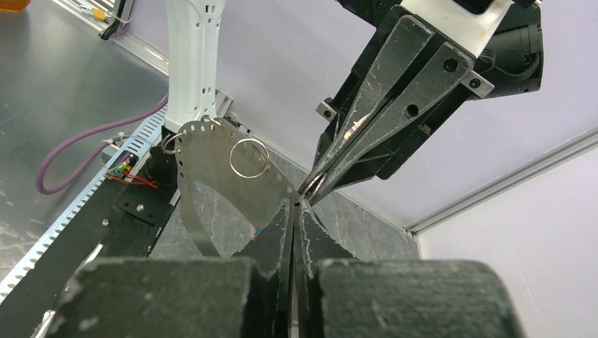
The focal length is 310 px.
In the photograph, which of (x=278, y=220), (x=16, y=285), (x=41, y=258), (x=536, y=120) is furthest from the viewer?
(x=536, y=120)

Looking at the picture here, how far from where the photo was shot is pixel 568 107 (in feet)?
2.224

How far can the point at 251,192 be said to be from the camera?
0.584 ft

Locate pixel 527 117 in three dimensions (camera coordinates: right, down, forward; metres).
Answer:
(0.540, -0.124, 0.708)

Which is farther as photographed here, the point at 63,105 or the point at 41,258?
the point at 63,105

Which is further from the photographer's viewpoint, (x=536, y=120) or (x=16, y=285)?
(x=536, y=120)

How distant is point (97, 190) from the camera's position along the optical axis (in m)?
0.466

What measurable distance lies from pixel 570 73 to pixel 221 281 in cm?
85.6

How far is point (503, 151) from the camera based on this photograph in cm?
78.1

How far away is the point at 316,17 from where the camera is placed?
0.630 meters

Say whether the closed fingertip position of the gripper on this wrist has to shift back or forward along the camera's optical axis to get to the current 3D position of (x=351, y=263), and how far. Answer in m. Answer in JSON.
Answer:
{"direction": "back", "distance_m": 0.116}

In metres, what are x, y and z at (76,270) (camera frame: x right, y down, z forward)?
(-0.288, 0.131, 0.394)

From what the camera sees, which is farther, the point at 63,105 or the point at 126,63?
the point at 126,63

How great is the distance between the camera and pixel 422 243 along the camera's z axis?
98.9cm

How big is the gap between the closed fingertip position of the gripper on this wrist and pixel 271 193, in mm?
26

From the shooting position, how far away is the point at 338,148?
0.177 meters

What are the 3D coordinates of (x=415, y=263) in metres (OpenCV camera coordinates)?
(0.013, 0.010, 0.033)

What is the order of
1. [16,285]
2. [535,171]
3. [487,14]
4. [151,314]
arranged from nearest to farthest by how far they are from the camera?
[151,314]
[487,14]
[16,285]
[535,171]

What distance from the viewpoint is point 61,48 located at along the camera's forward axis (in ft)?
1.861

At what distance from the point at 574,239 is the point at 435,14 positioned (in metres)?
0.748

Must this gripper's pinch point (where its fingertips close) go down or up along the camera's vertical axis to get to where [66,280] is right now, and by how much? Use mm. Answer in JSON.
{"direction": "down", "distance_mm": 125}

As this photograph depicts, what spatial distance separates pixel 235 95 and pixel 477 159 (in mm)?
663

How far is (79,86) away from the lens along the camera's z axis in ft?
1.790

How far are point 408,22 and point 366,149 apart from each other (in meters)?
0.078

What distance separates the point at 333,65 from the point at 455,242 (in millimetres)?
625

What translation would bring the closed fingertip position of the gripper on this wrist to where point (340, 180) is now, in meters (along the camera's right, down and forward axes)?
(0.031, -0.010, 0.055)

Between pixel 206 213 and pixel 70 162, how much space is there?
228 mm
